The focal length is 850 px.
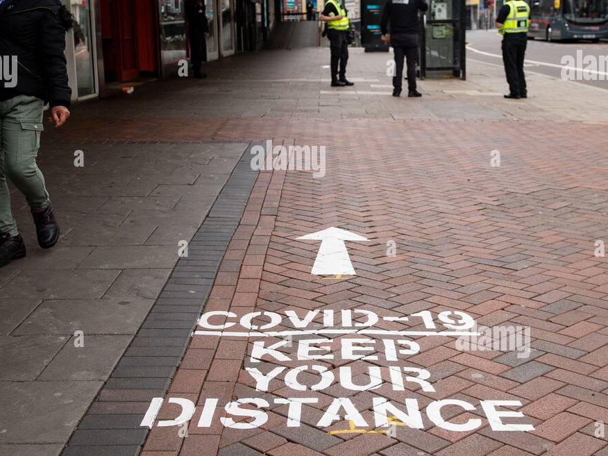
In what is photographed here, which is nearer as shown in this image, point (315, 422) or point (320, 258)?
point (315, 422)

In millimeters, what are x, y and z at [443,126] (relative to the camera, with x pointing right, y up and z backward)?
(1782, 1298, -10920)

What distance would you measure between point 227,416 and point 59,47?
8.99 ft

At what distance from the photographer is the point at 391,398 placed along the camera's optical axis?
10.9 ft

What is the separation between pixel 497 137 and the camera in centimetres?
1004

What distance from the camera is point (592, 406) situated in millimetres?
3245

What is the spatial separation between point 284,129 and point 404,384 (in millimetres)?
7443

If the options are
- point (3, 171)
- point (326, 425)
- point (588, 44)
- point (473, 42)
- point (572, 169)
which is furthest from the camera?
point (473, 42)

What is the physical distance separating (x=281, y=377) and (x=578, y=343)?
1.37 metres

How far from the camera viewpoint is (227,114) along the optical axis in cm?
1250

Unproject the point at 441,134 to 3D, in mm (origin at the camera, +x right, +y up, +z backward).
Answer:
(1648, 1128, -10260)

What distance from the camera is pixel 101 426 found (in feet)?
10.0

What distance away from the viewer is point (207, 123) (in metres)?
11.5

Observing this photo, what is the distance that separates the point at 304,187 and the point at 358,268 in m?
2.41

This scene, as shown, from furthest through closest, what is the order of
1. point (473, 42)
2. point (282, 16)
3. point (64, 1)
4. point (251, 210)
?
point (282, 16) > point (473, 42) > point (64, 1) > point (251, 210)

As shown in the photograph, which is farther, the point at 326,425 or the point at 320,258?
the point at 320,258

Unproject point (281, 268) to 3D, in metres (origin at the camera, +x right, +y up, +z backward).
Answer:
(-0.13, -0.24, -5.05)

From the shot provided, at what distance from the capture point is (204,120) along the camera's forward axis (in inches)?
465

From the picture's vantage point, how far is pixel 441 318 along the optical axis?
4.22 metres

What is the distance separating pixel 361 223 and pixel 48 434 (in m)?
3.45

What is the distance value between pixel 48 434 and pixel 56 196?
4.23 metres

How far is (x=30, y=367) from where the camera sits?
358cm

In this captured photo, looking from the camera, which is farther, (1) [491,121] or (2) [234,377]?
(1) [491,121]
